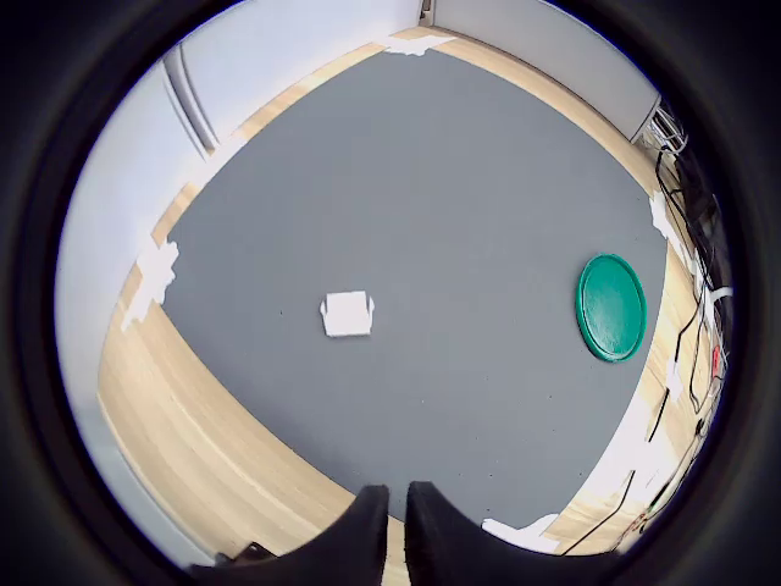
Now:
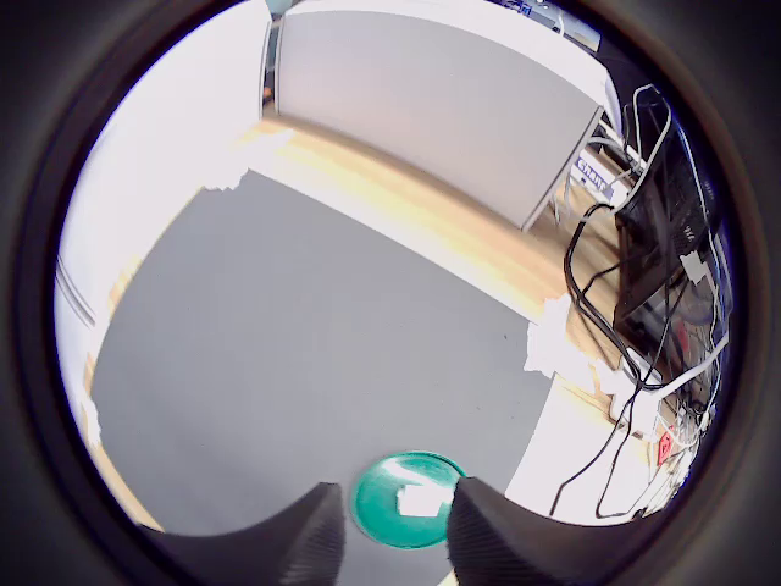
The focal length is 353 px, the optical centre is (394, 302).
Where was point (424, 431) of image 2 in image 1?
[612, 246]
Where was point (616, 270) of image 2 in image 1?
[681, 192]
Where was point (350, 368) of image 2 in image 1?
[560, 185]
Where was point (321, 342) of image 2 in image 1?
[535, 162]
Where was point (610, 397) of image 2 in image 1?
[692, 277]
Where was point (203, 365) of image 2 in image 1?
[421, 164]
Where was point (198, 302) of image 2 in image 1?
[407, 117]
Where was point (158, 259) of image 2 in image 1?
[338, 89]
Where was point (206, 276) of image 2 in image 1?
[413, 102]
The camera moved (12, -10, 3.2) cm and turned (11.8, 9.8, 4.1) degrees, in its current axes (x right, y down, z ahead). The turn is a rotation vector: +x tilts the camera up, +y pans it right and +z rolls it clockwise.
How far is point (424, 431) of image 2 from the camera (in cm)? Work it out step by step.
Match in image 1: (612, 246)
Lens distortion: too large to triangulate
Depth by eye ~ 23.1 cm
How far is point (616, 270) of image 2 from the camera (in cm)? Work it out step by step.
Match in image 1: (681, 192)
Lens distortion: too large to triangulate
Depth by eye ~ 33.3 cm
